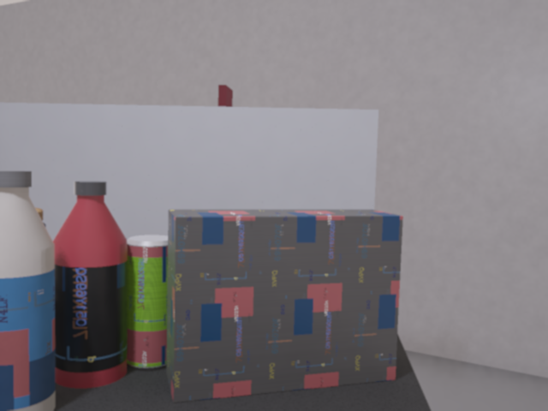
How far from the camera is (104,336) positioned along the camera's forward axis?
0.507 meters

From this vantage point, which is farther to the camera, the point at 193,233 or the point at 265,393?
the point at 265,393

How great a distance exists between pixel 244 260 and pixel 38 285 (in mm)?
173

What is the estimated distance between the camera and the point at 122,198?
121.4 cm

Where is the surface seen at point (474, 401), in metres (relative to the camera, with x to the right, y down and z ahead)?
(0.981, 0.956, 2.613)

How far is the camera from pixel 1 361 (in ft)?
1.381

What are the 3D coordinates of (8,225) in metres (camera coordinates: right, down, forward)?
(-0.210, 0.016, 0.422)

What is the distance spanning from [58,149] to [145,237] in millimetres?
761

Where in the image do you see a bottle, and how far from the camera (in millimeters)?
[90, 293], 498 millimeters

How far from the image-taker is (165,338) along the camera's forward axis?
1.813 feet

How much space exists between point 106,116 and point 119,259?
2.513ft

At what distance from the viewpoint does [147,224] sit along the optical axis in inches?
47.79

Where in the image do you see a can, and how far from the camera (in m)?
(147, 302), 0.541 m

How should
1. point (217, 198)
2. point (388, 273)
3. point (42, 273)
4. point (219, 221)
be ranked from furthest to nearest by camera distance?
point (217, 198) > point (388, 273) > point (219, 221) > point (42, 273)

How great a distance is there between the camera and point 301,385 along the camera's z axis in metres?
0.513

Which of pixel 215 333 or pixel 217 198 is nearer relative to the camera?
pixel 215 333

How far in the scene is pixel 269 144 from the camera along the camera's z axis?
117.4cm

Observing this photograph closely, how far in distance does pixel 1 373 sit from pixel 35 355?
0.027 metres

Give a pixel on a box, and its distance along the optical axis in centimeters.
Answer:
[280, 300], 49.9 centimeters

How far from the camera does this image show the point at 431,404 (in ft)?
8.408
